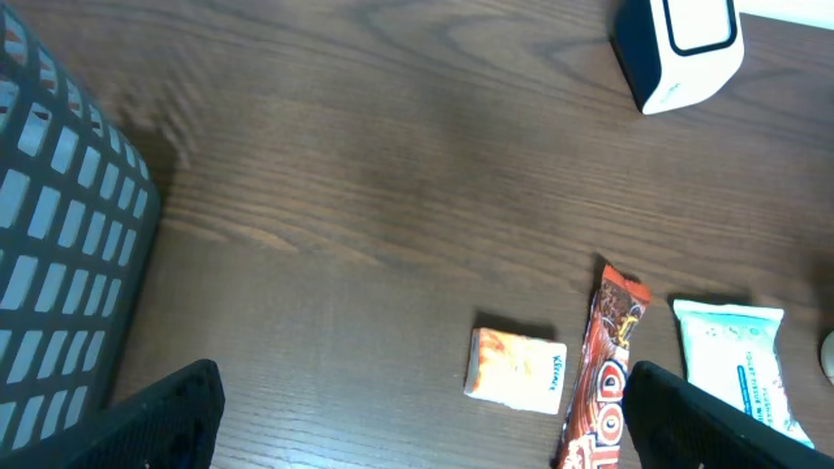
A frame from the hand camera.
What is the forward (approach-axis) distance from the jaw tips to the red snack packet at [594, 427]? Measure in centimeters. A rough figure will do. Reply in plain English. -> Counting only the direction the gripper points, the red snack packet at [594, 427] is ahead of the jaw tips by 16 cm.
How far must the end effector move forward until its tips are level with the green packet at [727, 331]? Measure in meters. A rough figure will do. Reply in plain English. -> The axial distance from the jaws to the green packet at [727, 331] is 0.21 m.
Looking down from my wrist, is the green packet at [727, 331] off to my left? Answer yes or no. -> no
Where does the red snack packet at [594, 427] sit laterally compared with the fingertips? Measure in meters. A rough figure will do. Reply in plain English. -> The sideways correction needed to align the end effector with the red snack packet at [594, 427] is 0.14 m right.
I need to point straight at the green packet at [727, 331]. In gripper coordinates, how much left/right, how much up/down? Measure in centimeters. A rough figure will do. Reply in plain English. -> Aligning the claw with the green packet at [727, 331] in the end effector's frame takes 26 cm right and 16 cm down.
